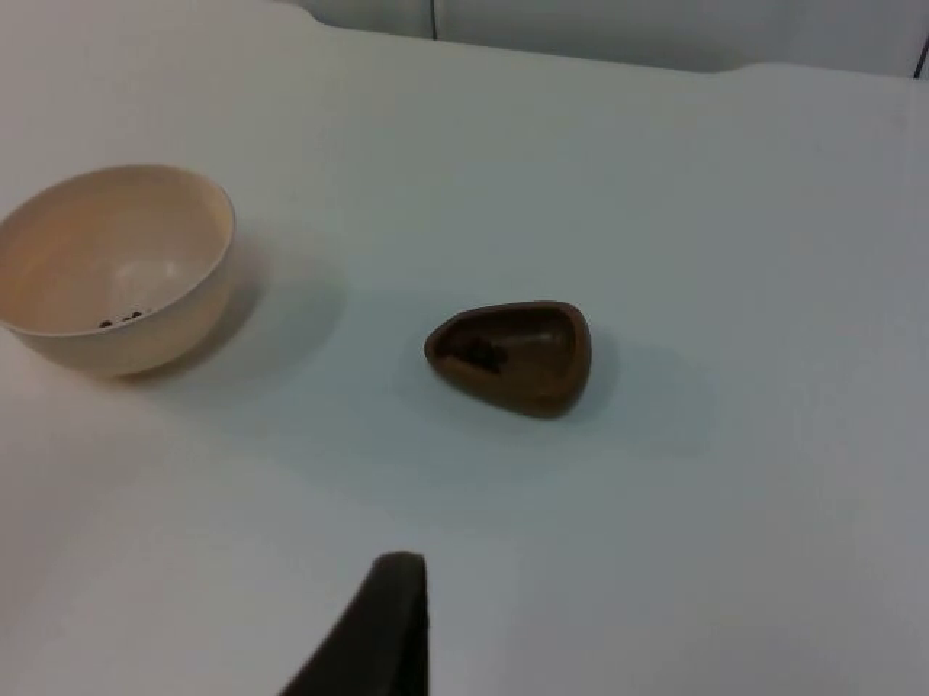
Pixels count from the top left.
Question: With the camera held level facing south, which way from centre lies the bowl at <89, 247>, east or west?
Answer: East

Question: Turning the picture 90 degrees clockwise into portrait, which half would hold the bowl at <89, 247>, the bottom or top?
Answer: Top

